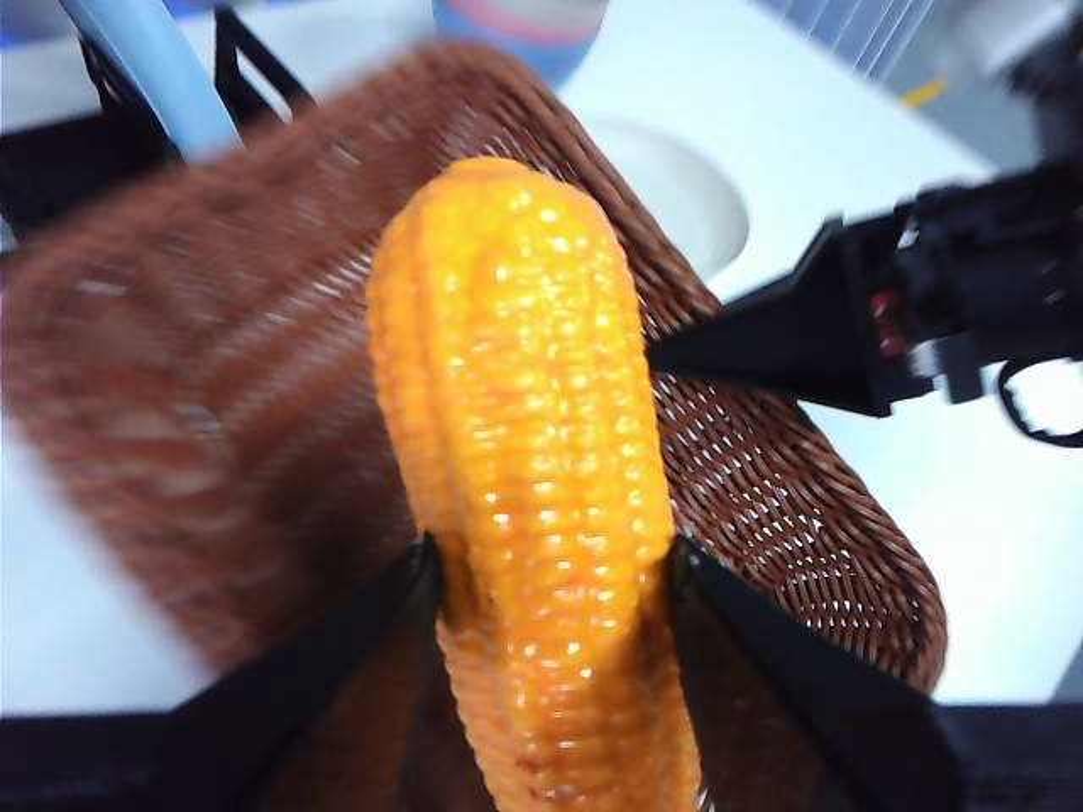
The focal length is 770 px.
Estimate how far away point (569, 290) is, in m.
0.12
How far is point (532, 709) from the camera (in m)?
0.12
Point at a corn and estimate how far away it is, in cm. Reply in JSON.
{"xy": [525, 455], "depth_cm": 11.7}
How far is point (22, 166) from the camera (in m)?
0.48
